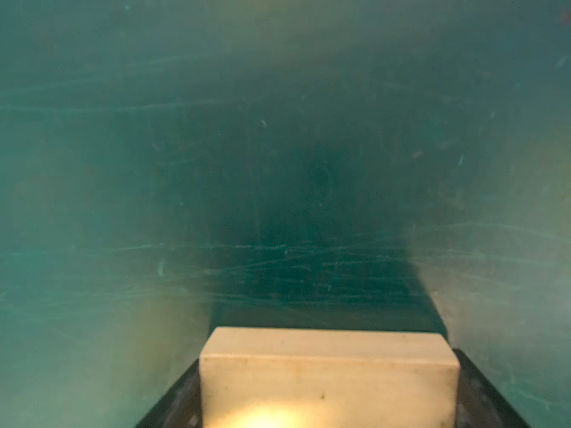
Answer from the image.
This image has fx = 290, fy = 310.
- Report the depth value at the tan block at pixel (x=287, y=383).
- 82 mm
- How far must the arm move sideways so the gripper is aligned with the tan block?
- left 8 mm
